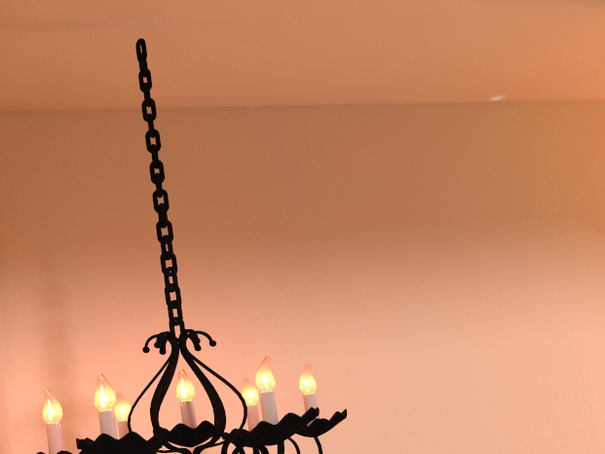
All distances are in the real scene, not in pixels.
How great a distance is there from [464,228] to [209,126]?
0.74 m

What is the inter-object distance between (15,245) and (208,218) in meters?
0.47

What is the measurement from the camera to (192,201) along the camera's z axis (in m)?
2.22

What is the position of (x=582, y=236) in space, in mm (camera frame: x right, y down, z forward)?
(798, 27, 2458)

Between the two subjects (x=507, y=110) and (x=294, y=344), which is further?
(x=507, y=110)

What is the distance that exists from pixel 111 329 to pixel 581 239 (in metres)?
1.33

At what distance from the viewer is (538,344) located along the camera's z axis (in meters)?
2.32

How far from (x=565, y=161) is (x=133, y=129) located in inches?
48.3

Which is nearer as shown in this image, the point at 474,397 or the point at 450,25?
the point at 450,25

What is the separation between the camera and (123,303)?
6.87ft

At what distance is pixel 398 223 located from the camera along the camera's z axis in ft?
7.66

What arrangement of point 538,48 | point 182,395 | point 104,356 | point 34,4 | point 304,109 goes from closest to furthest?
1. point 182,395
2. point 34,4
3. point 104,356
4. point 538,48
5. point 304,109

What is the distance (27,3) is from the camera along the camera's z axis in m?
1.74

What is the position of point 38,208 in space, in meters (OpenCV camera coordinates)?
(-0.64, -0.04, 2.12)

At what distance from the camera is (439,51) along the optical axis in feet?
7.13

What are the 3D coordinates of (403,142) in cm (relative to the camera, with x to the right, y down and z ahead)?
(28, -23, 242)

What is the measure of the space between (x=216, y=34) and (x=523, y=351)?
1144mm

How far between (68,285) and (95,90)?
48 cm

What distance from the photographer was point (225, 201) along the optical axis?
2.24 meters

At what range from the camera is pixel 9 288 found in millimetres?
2045

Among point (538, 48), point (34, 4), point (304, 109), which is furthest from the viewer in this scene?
point (304, 109)

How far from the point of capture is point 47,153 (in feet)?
7.14

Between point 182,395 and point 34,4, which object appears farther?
point 34,4
